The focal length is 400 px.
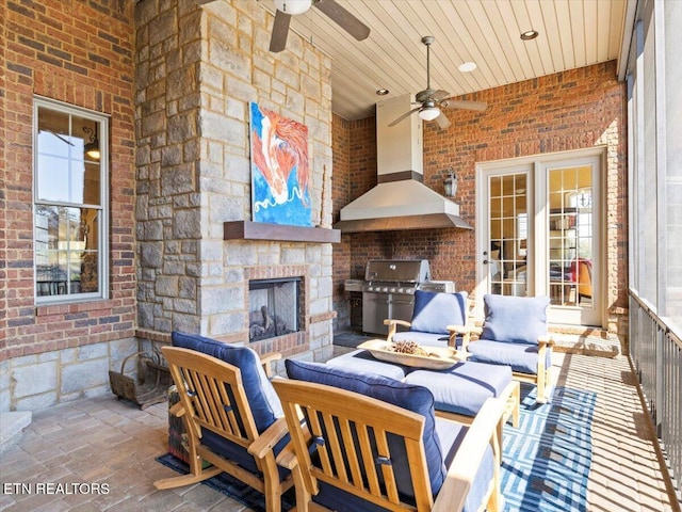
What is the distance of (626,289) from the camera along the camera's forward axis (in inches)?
198

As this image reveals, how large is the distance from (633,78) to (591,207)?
1592 mm

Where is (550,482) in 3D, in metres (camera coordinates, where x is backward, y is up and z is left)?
(-2.20, -1.25, -1.16)

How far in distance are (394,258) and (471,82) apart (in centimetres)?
290

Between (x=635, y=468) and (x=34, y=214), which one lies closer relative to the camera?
(x=635, y=468)

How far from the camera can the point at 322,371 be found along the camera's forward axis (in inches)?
60.9

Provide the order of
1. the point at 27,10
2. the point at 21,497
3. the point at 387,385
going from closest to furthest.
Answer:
1. the point at 387,385
2. the point at 21,497
3. the point at 27,10

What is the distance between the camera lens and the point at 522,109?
5707mm

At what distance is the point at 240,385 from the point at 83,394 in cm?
263

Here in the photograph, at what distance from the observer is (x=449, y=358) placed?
3.00 metres

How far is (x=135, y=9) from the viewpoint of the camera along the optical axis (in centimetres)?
393

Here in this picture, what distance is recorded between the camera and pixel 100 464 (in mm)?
2422

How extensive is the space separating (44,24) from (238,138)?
1.78 meters

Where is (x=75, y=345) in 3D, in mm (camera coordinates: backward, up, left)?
(-3490, -780, 2329)

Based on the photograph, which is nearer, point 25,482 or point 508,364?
point 25,482

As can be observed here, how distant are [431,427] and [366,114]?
6.36 metres

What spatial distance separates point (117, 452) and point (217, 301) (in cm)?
133

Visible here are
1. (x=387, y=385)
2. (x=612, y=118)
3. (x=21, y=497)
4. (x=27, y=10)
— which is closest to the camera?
(x=387, y=385)

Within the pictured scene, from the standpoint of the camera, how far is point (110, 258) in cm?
380

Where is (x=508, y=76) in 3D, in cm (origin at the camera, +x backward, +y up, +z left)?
(-551, 248, -232)

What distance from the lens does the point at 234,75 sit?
145 inches

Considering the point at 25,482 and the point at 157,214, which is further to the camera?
the point at 157,214

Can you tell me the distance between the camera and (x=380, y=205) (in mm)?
6137
